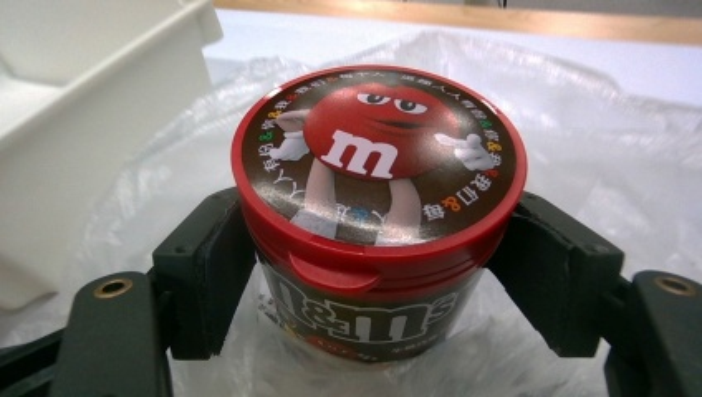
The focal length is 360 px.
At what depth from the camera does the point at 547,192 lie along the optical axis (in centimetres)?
18.4

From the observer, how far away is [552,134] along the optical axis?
0.695ft

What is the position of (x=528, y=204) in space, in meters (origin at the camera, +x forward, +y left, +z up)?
(0.085, -0.043, -0.001)

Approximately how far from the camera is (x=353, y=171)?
0.241 ft

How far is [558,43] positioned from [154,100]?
29.1 cm

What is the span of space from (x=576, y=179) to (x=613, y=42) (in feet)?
0.526

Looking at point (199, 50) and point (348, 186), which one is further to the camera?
point (199, 50)

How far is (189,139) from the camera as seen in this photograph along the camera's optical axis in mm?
228

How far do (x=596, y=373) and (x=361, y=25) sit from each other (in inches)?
12.65

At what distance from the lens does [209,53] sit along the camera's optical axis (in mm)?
339

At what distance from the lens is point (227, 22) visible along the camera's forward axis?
38.4cm

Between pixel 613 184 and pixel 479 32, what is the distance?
18.5cm

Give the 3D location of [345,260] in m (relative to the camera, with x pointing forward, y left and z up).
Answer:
(0.063, 0.001, -0.011)

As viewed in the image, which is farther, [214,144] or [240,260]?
[214,144]

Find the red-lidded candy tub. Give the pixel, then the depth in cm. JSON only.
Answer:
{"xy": [376, 224], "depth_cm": 6.5}

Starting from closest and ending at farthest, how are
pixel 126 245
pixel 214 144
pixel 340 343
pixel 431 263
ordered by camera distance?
pixel 431 263 < pixel 340 343 < pixel 126 245 < pixel 214 144

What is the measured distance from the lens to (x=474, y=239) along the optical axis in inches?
2.53

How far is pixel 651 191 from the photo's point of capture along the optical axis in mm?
177
